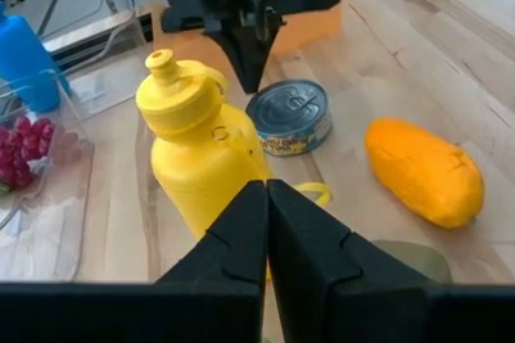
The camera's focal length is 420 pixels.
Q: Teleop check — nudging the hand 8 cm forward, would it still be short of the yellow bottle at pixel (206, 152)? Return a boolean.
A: True
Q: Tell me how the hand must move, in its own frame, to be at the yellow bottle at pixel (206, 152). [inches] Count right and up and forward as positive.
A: (-0.9, -1.8, 5.1)
